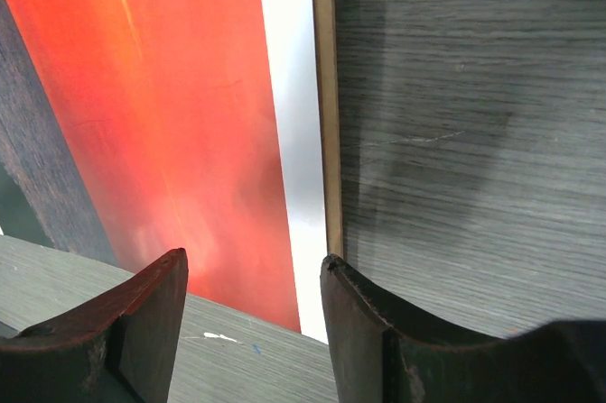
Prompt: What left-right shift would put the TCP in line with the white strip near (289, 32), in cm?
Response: Best guess: 1.1 cm to the right.

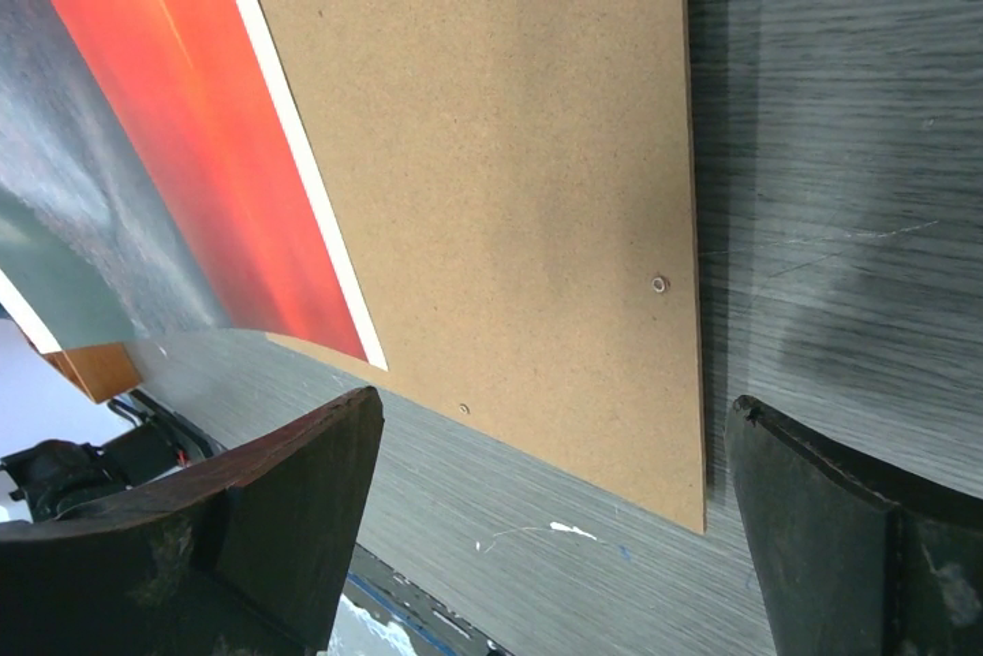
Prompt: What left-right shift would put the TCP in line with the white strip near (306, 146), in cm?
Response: Best guess: 10.0 cm to the left.

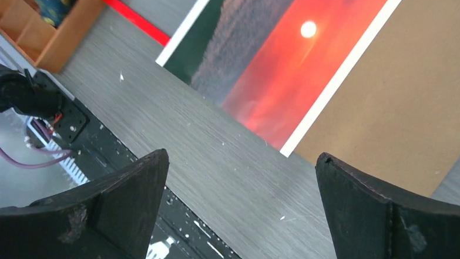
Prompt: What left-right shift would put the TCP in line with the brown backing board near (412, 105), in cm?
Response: Best guess: 25.7 cm to the right.

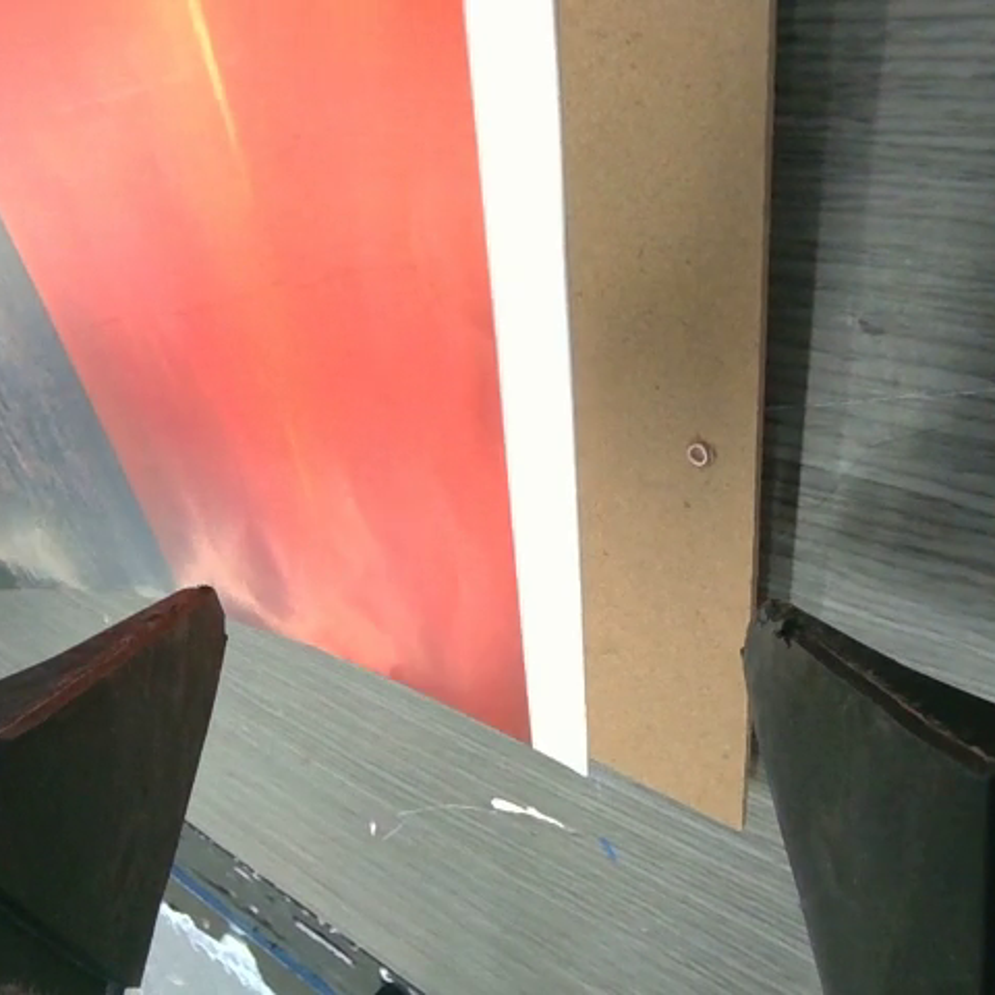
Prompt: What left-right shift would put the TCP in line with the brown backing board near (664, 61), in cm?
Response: Best guess: 2.7 cm to the right.

